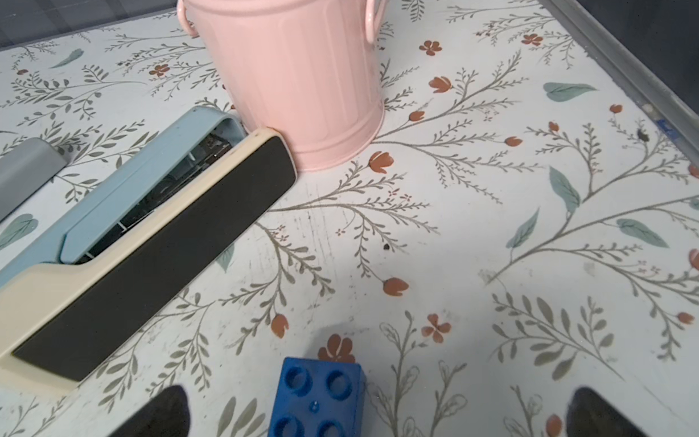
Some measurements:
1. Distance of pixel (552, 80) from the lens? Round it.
Depth: 25 centimetres.
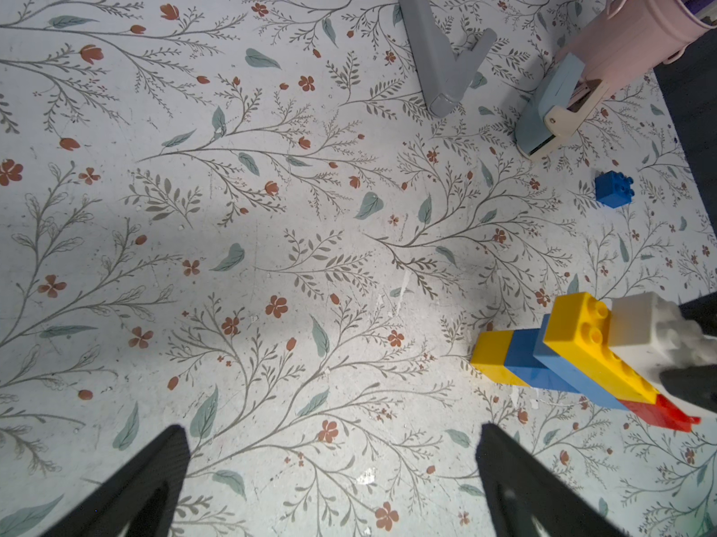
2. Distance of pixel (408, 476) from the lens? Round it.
Depth: 24 centimetres.
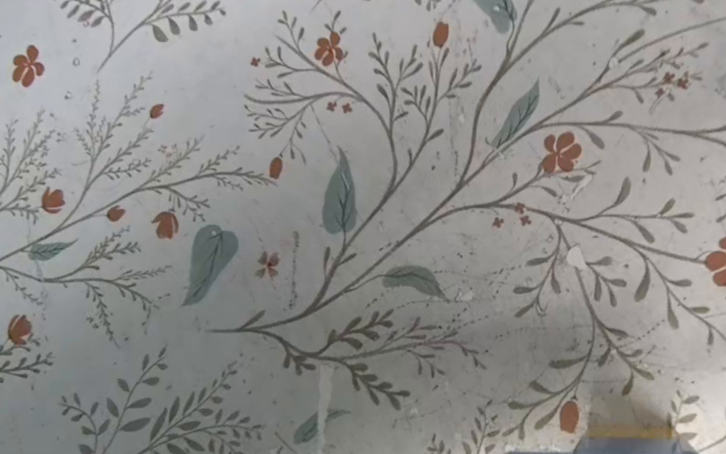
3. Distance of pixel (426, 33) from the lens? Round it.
Depth: 26 centimetres.
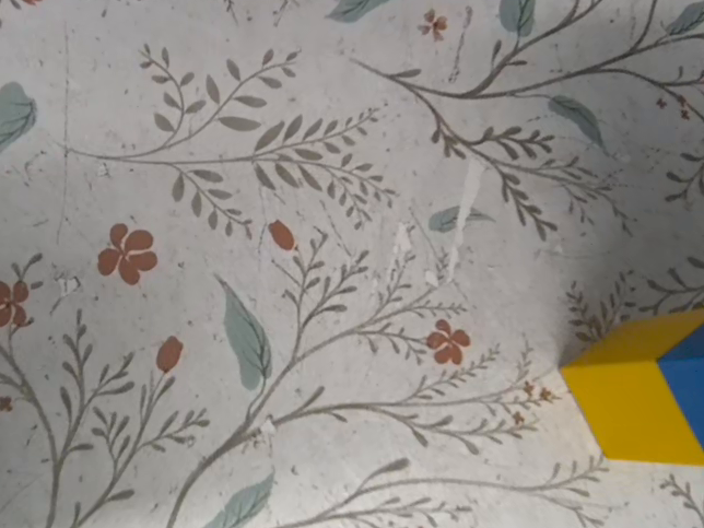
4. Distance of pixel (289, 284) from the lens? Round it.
Depth: 22 centimetres.
